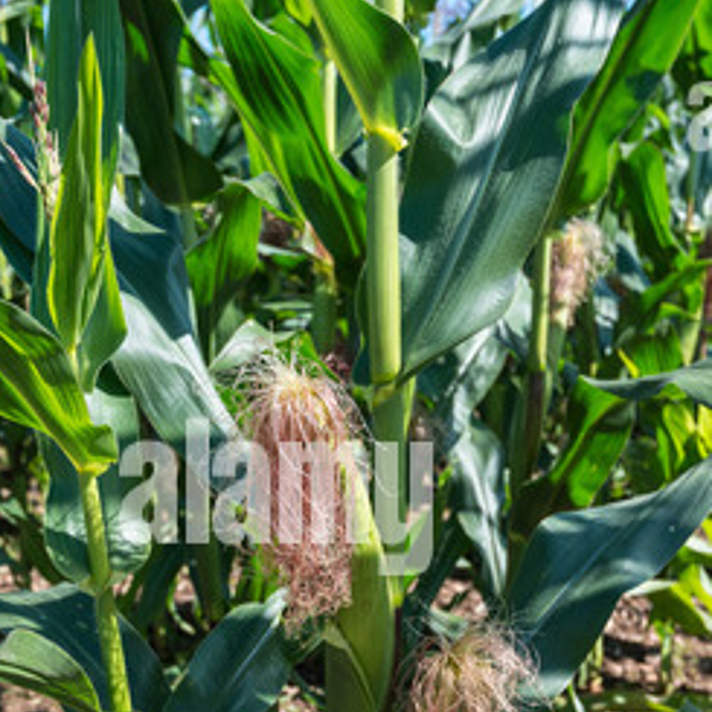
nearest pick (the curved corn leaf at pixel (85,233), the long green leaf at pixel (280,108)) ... The curved corn leaf
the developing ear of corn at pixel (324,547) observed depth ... 1027mm
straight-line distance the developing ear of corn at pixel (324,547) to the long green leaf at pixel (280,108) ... 303mm
